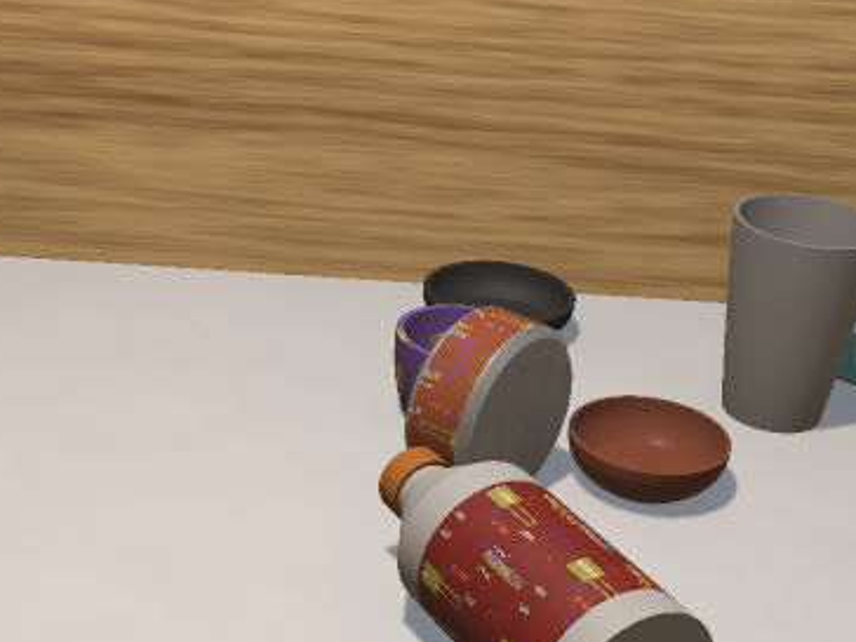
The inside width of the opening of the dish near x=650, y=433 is 7.1 centimetres.
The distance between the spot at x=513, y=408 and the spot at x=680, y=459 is 11.1 centimetres.
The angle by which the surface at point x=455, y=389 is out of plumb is 33°.
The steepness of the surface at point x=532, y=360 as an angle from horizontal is 90°.
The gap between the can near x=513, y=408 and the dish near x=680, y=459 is 0.4 centimetres.
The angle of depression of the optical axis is 25°.
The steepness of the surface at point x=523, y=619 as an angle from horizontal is 58°.
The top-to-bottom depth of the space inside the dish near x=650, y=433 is 2.0 centimetres.
